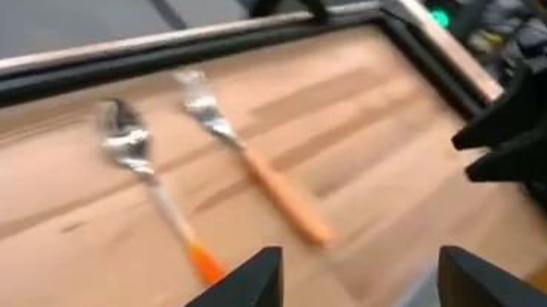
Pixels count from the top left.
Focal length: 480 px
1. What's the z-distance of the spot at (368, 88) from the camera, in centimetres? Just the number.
61.2
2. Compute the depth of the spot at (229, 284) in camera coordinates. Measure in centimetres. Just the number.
8.2
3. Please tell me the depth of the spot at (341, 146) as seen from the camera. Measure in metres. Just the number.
0.519
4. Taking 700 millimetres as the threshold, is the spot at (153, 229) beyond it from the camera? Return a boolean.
False
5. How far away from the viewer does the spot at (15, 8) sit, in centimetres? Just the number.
162.1
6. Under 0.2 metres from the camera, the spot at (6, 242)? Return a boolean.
False
